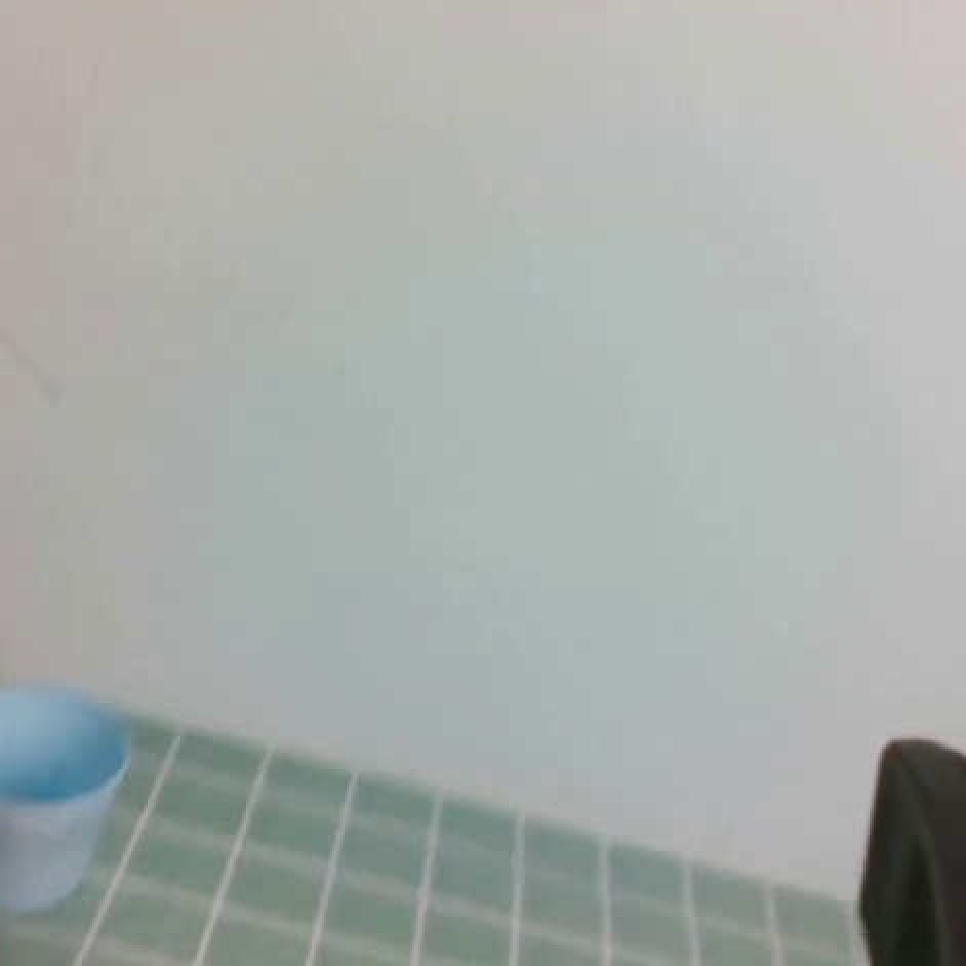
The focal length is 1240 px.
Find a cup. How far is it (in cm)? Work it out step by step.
Pixel: (31, 755)
Edges: (33, 688), (33, 909)
Apparent size = 909 - 688 = 221 px
Actual size ~ 9.8 cm
Distance from the camera = focal length * actual size / apparent size = 1240 * 9.8 / 221 = 55.0 cm
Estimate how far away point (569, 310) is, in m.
0.558
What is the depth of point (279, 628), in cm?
65.1
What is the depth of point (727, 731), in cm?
66.9
